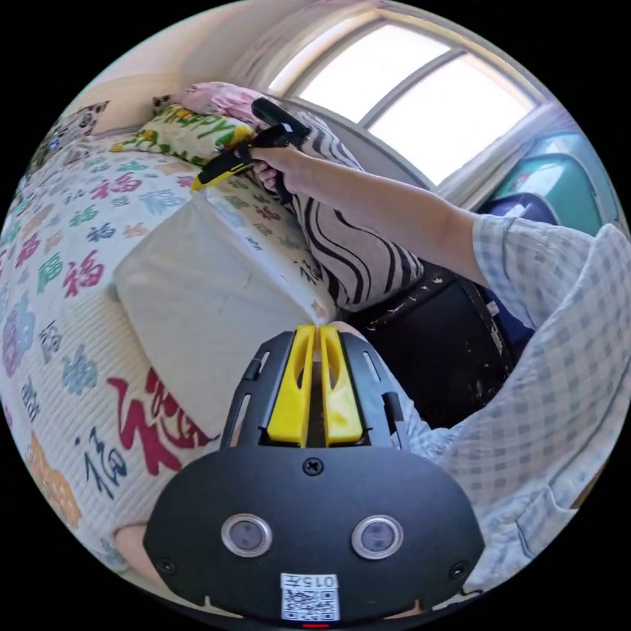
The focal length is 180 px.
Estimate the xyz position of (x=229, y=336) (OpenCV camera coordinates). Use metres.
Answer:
(-0.183, 0.029, 0.348)

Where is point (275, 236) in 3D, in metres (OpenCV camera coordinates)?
(-0.172, -0.334, 0.659)

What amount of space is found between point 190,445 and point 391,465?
32.6cm

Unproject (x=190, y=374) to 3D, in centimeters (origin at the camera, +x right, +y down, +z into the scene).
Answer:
(-22.5, 9.1, 26.7)

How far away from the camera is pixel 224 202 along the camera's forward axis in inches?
23.33

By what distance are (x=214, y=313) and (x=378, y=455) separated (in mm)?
395

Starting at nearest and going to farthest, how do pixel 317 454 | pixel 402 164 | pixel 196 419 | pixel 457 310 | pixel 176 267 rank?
1. pixel 317 454
2. pixel 196 419
3. pixel 176 267
4. pixel 457 310
5. pixel 402 164

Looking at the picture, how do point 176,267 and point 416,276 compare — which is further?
point 416,276

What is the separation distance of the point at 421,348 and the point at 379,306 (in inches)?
7.98

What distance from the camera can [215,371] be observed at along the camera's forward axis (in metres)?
0.298

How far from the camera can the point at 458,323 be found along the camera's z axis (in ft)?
1.504

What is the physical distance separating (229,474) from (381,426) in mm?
56

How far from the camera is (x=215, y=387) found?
0.930 ft

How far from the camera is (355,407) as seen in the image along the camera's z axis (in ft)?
0.232

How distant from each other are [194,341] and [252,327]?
128mm

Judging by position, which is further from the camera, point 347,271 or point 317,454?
point 347,271

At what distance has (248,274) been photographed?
468mm

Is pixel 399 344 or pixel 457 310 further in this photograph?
pixel 399 344

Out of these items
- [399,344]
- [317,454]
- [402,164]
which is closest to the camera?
[317,454]

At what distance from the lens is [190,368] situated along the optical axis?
0.273 metres

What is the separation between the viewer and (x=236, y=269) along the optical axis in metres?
0.454

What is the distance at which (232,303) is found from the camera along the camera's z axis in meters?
0.392

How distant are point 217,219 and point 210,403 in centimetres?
57.0
